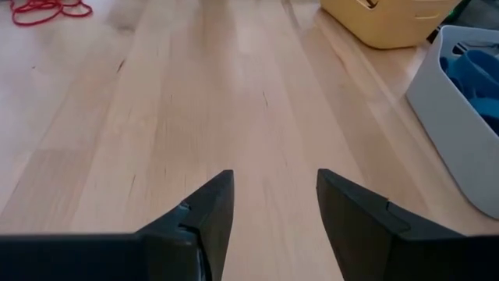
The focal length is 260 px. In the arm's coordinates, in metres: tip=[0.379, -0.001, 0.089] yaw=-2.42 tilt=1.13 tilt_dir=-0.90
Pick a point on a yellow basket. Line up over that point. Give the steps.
Yellow basket: pixel (394, 24)
Going straight down, the gripper lands at: (251, 259)
Offset right in the image ≈ 0.195 m
Offset up in the image ≈ 0.303 m
Image right, in the arm's axes = (cos(yaw), sin(yaw)) = (cos(-2.42), sin(-2.42)) = (-0.751, -0.661)
Image up, in the arm's axes = (-sin(yaw), cos(yaw)) = (0.661, -0.751)
Move = offset right × image right + offset up × image up = 0.195 × (-0.751, -0.661) + 0.303 × (0.661, -0.751) = (0.054, -0.356) m
Target = tip + move = (0.379, -0.001) + (0.054, -0.356) = (0.433, -0.357) m
Length of the move = √(0.054² + (-0.356)²) = 0.360 m
Lined up before moving (within 0.02 m)? 0.360 ≥ 0.02, so no
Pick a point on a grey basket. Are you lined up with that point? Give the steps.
Grey basket: pixel (465, 140)
Going straight down, the gripper lands at: (251, 259)
Offset right in the image ≈ 0.189 m
Offset up in the image ≈ 0.097 m
Image right, in the arm's axes = (cos(yaw), sin(yaw)) = (cos(-2.42), sin(-2.42)) = (-0.751, -0.661)
Image up, in the arm's axes = (-sin(yaw), cos(yaw)) = (0.661, -0.751)
Move = offset right × image right + offset up × image up = 0.189 × (-0.751, -0.661) + 0.097 × (0.661, -0.751) = (-0.078, -0.198) m
Target = tip + move = (0.379, -0.001) + (-0.078, -0.198) = (0.301, -0.199) m
Length of the move = √((-0.078)² + (-0.198)²) = 0.213 m
Lined up (within 0.02 m)? 0.213 ≥ 0.02, so no
